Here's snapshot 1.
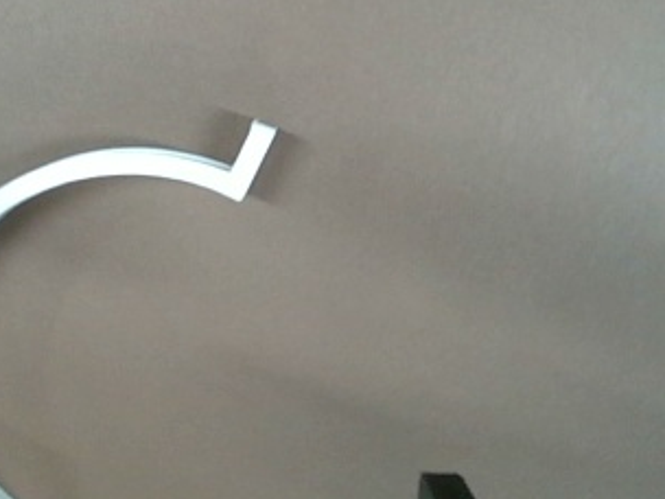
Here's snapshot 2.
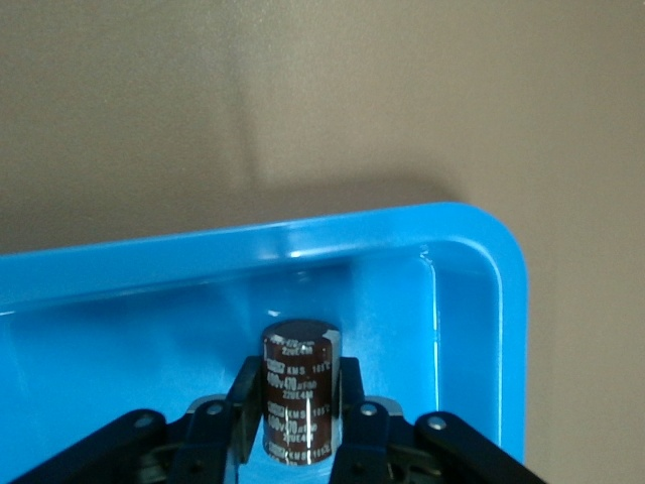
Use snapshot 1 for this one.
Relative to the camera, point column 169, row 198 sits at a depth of 29 centimeters.
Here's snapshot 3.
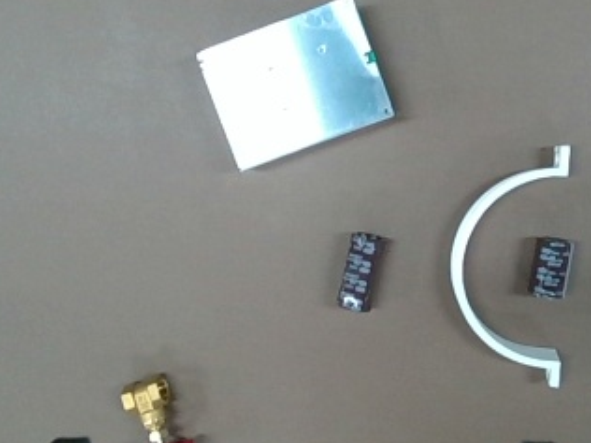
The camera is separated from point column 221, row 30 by 60 centimeters.
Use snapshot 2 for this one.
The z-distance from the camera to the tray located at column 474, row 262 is 15 centimeters.
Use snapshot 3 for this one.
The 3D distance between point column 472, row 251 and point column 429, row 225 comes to 4 centimeters.
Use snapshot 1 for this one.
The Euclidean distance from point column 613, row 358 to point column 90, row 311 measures 18 centimeters.
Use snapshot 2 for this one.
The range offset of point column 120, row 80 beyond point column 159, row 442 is 2 centimeters.
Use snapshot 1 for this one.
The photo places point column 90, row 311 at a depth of 30 centimeters.
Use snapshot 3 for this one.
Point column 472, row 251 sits 60 centimeters from the camera.
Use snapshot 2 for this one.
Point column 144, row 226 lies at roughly 14 centimeters from the camera.
